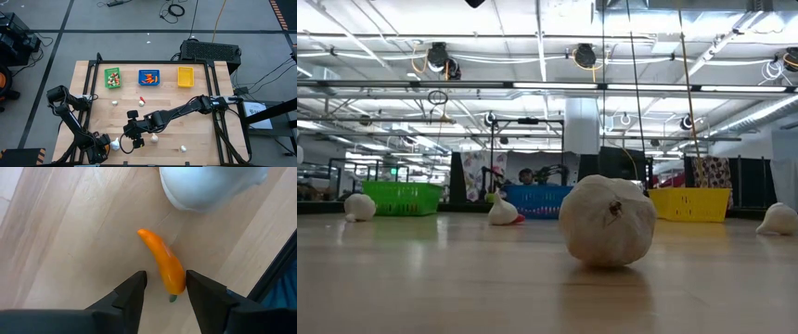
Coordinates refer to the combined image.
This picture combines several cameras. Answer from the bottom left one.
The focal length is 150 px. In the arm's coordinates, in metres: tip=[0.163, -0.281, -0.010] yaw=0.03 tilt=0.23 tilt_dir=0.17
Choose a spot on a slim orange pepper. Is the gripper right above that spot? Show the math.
Slim orange pepper: at (162, 261)
Going straight down, the gripper lands at: (163, 278)
Error right in the image ≈ -0.004 m
Error up in the image ≈ 0.016 m
Image right, in the arm's axes = (cos(yaw), sin(yaw)) = (cos(0.03), sin(0.03)) = (1.000, 0.030)
Image up, in the arm's axes = (-sin(yaw), cos(yaw)) = (-0.030, 1.000)
Move = error right × image right + error up × image up = -0.004 × (1.000, 0.030) + 0.016 × (-0.030, 1.000) = (-0.004, 0.016) m
Target = tip + move = (0.163, -0.281) + (-0.004, 0.016) = (0.159, -0.265) m
Distance to move = √((-0.004)² + 0.016²) = 0.016 m
Lined up (within 0.02 m)? 0.016 < 0.02, so yes
